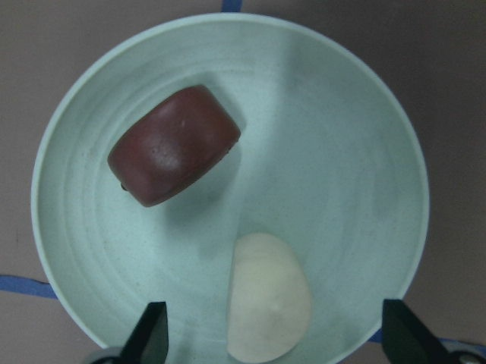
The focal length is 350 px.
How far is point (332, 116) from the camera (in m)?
0.19
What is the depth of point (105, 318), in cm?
19.5
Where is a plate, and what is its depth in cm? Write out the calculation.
Pixel: (364, 137)
Edges: (31, 188), (428, 188)
Apparent span = 428 - 31 = 397 px
Physical span ≈ 19.5 cm
Distance from the camera = focal length · physical span / apparent span = 350 · 19.5 / 397 = 17.2 cm
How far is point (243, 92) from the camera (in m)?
0.19
